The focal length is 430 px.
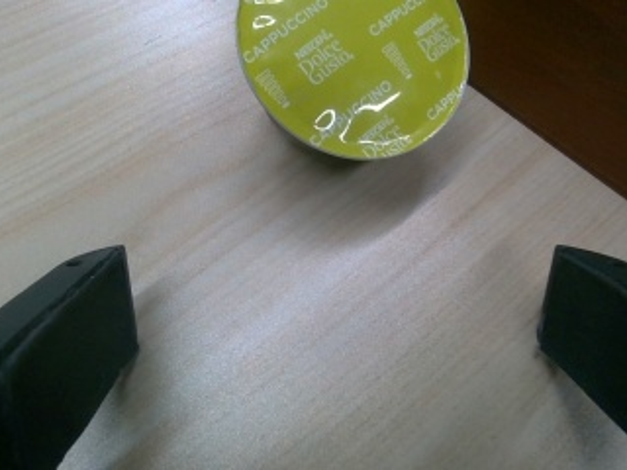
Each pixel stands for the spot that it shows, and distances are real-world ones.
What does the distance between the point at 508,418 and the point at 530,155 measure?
74 millimetres

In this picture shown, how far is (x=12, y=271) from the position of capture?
10.5 centimetres

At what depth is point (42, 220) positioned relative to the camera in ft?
0.367

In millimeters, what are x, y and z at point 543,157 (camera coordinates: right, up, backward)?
(67, 23, -127)

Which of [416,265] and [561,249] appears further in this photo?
[416,265]

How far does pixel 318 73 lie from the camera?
0.096 meters

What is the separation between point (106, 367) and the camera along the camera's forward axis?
7.4cm

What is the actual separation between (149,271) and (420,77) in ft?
0.267

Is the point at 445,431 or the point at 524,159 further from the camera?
the point at 524,159

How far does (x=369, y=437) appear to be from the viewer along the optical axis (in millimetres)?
94

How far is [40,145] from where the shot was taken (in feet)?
0.399

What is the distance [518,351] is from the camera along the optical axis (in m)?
0.103

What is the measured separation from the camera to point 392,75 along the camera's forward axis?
99 mm

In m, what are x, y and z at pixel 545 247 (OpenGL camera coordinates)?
(0.061, -0.003, -0.115)

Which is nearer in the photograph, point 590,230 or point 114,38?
point 590,230

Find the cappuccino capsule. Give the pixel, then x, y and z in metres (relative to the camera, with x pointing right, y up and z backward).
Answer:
[351,67], at (0.009, 0.038, -0.098)

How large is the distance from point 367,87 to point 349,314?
0.178 ft

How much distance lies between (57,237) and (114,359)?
0.051 m
